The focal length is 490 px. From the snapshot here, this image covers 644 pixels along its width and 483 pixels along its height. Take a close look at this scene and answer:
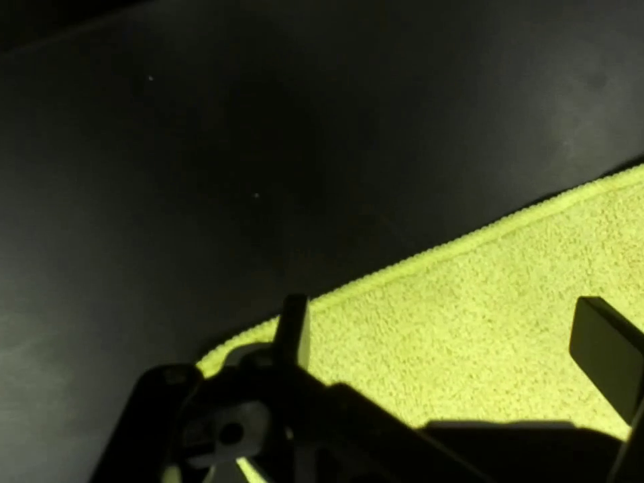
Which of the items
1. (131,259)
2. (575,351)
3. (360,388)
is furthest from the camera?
(360,388)

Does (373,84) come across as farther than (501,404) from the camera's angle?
No

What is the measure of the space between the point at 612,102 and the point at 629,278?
0.078m

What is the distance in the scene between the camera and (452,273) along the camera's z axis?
19.7 centimetres

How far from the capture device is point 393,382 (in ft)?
0.676

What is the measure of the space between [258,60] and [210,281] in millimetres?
80

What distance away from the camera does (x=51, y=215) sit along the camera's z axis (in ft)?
0.556

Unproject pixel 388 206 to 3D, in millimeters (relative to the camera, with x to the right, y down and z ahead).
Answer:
(25, -13, 186)

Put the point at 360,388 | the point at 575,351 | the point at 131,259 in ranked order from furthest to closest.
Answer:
the point at 360,388 > the point at 131,259 > the point at 575,351

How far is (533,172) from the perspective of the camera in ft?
0.626

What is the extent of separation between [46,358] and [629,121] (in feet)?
0.786

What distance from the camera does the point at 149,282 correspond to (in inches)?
7.10

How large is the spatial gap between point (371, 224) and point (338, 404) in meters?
0.103

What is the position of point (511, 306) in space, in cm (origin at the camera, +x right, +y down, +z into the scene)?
(8.1, 2.8, 20.5)

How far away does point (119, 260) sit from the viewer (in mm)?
177

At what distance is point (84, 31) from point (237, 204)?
0.231 ft

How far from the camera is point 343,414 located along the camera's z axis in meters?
0.089

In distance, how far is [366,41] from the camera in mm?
169

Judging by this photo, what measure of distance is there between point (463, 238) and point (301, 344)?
91 mm

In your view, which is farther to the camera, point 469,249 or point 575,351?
point 469,249

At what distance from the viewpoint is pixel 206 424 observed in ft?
0.363

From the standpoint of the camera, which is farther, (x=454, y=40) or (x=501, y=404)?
(x=501, y=404)

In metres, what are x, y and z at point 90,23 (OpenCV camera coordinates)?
(-0.071, -0.067, 0.156)
